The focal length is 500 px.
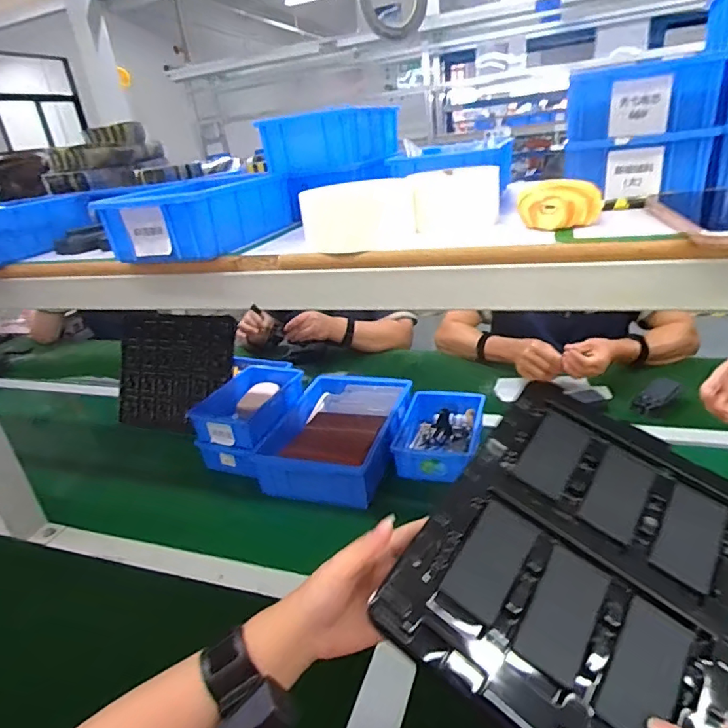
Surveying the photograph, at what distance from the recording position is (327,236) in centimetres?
49.3

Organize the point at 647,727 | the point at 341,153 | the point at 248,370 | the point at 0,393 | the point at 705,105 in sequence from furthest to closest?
the point at 0,393
the point at 248,370
the point at 341,153
the point at 705,105
the point at 647,727

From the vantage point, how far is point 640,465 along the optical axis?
0.444 metres

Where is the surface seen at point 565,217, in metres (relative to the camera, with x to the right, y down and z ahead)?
(0.172, -0.126, 0.431)

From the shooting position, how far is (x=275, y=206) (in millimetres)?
608

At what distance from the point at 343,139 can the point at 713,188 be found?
39.4 centimetres

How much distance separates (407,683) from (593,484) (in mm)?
293

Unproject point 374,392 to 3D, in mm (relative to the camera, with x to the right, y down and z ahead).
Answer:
(21, 56, 989)

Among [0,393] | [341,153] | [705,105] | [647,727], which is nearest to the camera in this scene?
[647,727]

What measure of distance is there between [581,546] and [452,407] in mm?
585

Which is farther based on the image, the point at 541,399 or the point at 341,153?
the point at 341,153

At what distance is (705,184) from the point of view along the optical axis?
0.492 m

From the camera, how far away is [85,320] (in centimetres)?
202.9

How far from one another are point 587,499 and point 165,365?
0.931m

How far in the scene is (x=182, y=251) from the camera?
49.8cm

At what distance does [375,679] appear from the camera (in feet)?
1.756

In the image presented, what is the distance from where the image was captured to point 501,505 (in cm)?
40.5

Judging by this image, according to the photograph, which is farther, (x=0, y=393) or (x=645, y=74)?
(x=0, y=393)

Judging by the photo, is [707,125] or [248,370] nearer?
[707,125]

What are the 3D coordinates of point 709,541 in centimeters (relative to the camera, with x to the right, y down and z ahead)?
(27.4, 14.1, 40.0)

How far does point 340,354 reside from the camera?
134.6cm

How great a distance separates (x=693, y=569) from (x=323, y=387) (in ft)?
2.419

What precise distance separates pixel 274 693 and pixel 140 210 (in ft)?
1.422
